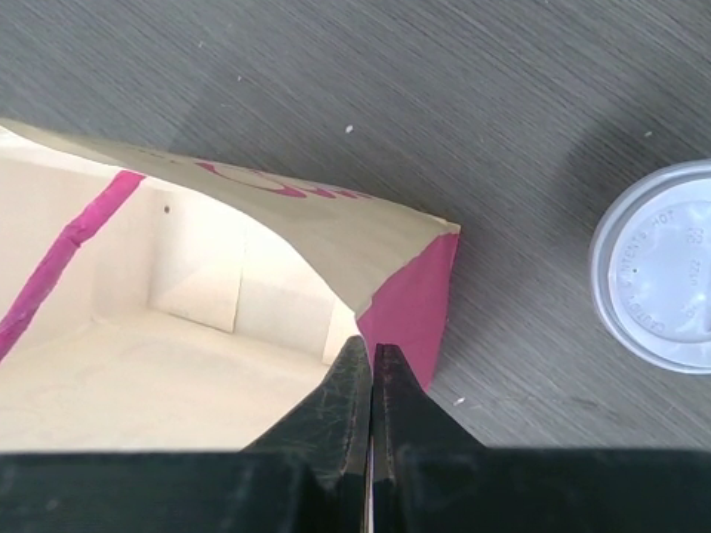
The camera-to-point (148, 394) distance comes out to 0.31 metres.
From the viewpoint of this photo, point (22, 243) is 0.27 metres away.
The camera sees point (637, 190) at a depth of 0.23 metres.
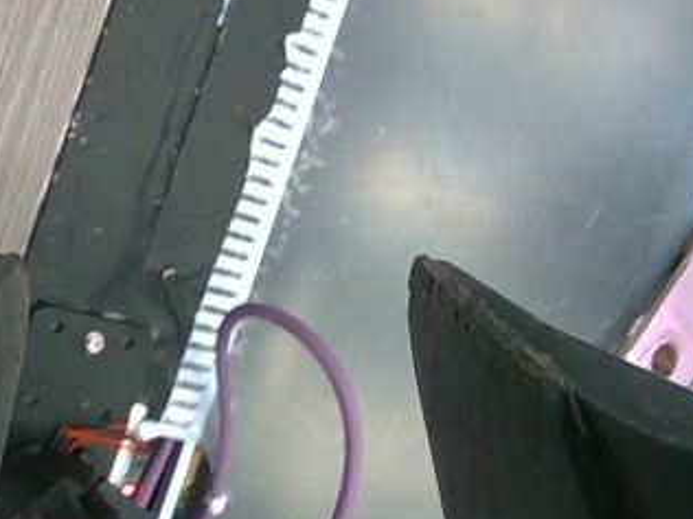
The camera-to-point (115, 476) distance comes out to 0.46 metres.
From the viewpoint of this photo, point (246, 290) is 0.49 metres away.
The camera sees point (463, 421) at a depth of 0.12 metres.
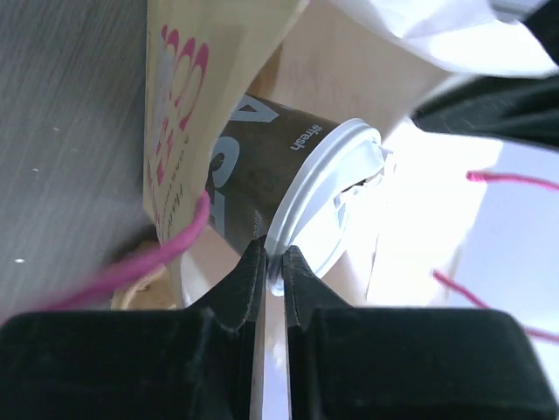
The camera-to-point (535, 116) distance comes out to 0.16 metres.
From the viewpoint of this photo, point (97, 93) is 0.27 metres away.
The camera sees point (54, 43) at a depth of 0.23 metres.
